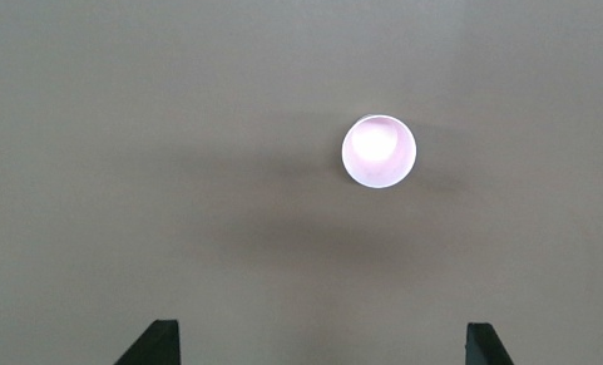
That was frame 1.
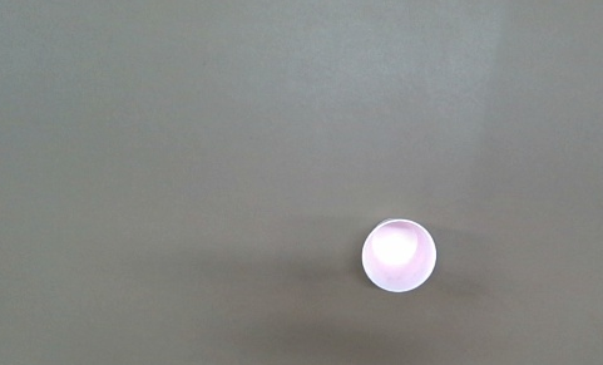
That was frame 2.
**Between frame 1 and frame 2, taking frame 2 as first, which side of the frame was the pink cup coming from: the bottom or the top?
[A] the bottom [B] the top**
A

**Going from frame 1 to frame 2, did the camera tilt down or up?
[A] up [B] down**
A

